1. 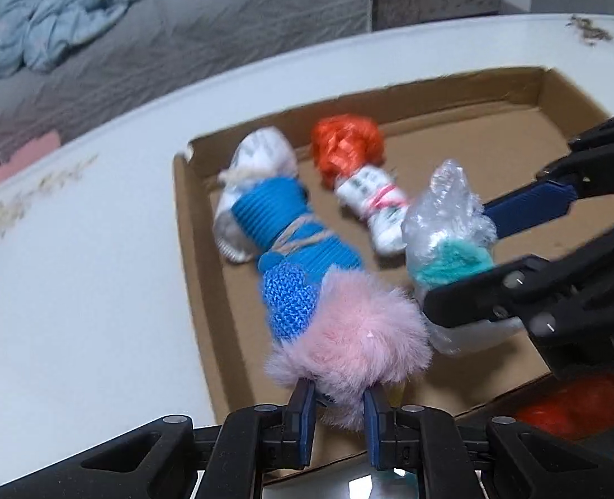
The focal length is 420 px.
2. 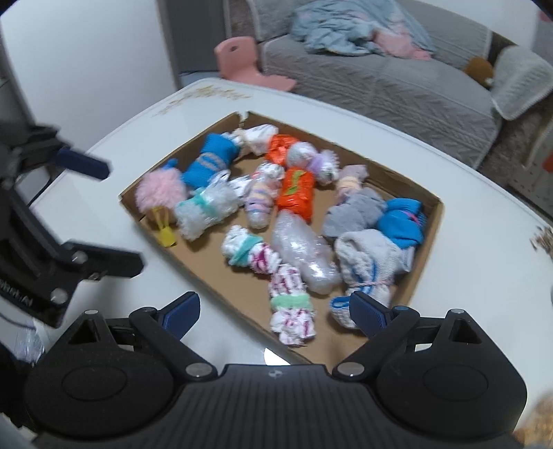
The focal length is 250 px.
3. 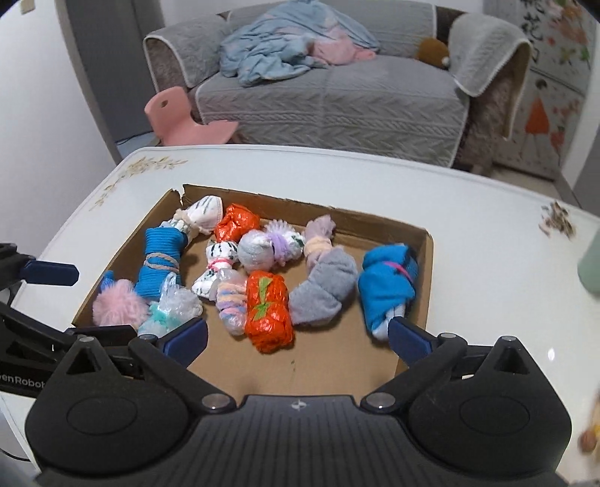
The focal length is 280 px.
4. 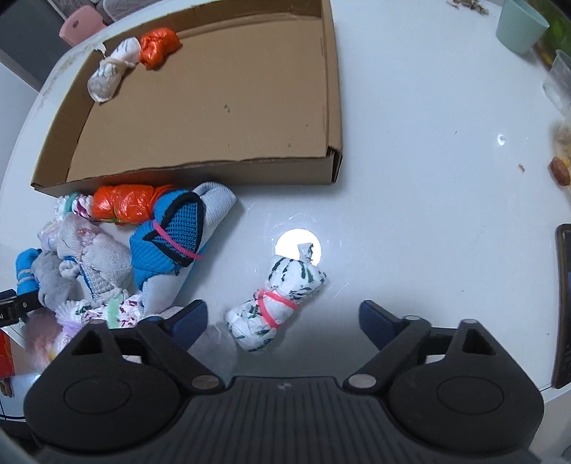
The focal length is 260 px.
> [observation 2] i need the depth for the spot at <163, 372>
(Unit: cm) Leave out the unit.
5.3
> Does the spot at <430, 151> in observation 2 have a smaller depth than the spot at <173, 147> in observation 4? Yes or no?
No.
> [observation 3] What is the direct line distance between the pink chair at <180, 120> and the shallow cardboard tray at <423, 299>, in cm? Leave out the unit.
112.0
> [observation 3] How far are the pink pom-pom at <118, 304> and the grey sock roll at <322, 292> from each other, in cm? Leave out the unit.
18.8
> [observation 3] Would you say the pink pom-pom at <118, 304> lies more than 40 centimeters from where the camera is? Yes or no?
No.
